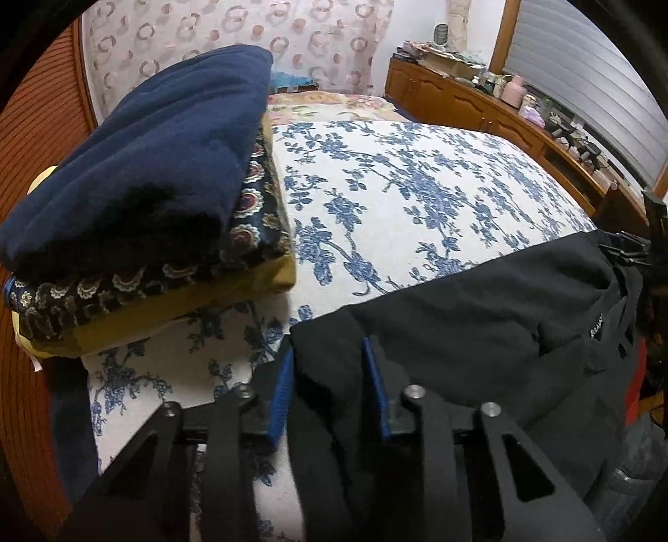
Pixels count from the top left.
Prompt: Give me the depth of point (234, 165). Give it in inches.
Response: 3.0

Prompt: Checking: how far is point (407, 384) from my camera right now (inches)?
Response: 3.2

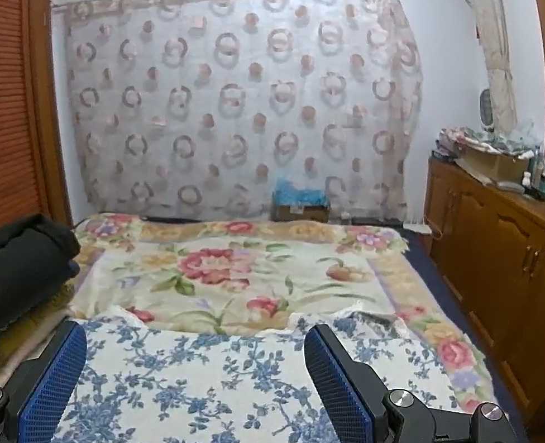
Prompt: Give me the depth of point (277, 96). Give it in inches.
Response: 78.0

Prompt: Checking: how far is point (214, 145) from my camera right now (inches)?
Response: 81.4

